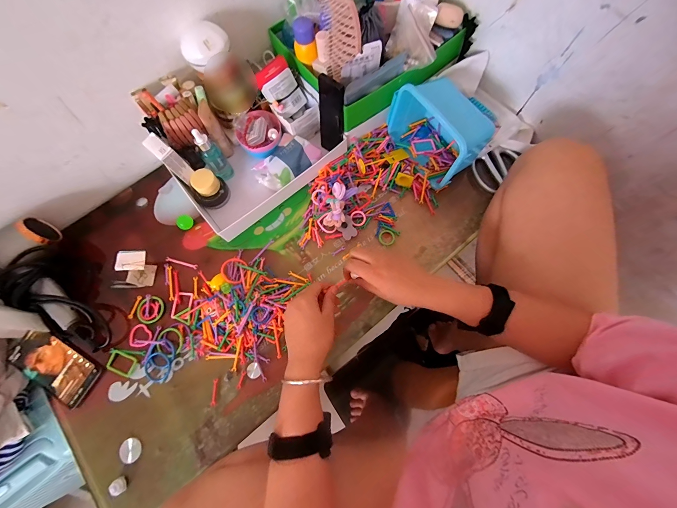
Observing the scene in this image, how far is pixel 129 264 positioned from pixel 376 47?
21.33 inches

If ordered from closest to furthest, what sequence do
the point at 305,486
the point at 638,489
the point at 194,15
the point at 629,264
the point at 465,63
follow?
1. the point at 638,489
2. the point at 305,486
3. the point at 194,15
4. the point at 465,63
5. the point at 629,264

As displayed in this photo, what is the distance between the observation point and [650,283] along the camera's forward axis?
1.899 feet

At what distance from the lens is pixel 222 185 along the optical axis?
0.56 meters

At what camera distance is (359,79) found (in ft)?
1.57

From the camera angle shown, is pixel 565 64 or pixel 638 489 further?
pixel 565 64

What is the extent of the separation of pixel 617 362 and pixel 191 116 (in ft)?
2.12

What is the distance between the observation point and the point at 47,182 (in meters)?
0.49

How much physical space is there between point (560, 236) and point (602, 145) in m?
0.23

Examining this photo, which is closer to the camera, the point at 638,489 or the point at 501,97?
the point at 638,489

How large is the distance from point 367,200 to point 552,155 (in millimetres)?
288

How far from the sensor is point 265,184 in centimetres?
57.1

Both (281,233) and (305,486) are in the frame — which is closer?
(305,486)

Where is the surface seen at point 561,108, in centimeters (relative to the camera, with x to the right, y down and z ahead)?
(38.7, -25.3, 50.3)

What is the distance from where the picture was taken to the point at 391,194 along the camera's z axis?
56.5cm

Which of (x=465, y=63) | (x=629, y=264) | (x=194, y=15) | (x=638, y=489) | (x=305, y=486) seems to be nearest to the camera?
(x=638, y=489)

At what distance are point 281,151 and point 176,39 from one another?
227mm

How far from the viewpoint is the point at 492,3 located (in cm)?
48.3

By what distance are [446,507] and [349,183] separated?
485 millimetres

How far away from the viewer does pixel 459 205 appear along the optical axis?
1.849 feet

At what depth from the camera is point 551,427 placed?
26.0 cm

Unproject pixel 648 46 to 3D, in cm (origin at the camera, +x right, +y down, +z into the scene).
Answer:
(40.1, -26.8, 37.5)

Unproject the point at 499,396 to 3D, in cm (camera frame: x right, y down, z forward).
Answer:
(19.9, 17.6, 35.8)
